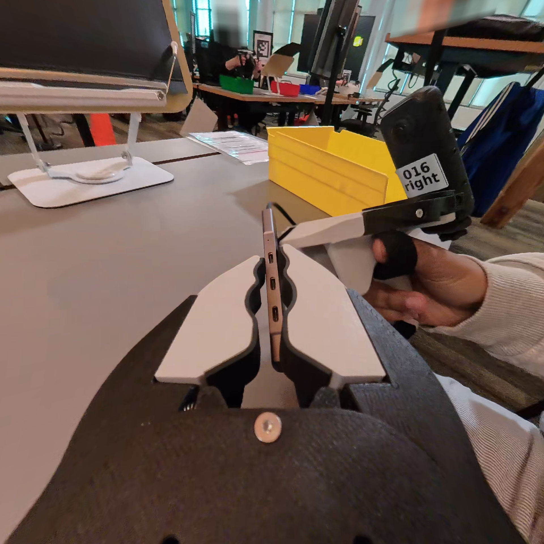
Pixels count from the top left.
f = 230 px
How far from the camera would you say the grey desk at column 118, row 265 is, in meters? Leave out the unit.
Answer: 0.269
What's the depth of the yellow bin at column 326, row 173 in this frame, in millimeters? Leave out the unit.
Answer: 392
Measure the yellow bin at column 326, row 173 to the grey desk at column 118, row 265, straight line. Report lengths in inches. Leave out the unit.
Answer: 13.4
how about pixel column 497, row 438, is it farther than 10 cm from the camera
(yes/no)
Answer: Yes
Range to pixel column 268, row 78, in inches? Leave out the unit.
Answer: 92.7
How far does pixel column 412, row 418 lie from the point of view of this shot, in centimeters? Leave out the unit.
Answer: 5.5
